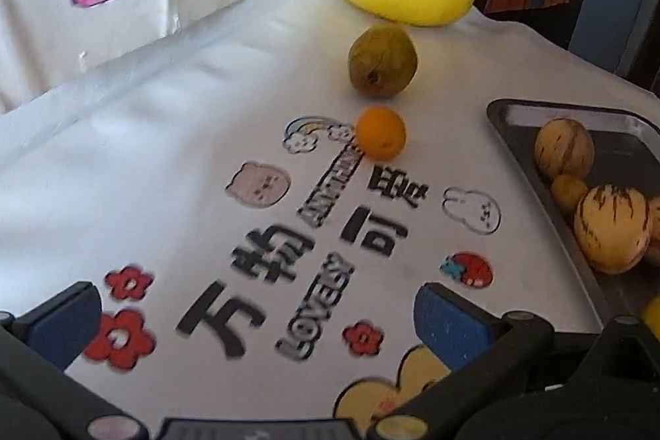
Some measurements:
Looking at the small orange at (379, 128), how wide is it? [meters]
0.033 meters
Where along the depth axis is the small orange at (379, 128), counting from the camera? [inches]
11.6 inches
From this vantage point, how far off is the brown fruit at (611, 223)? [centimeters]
22.4 centimeters
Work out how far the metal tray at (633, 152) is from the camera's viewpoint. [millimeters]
345 millimeters
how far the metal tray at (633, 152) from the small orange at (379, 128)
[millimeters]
267 millimeters
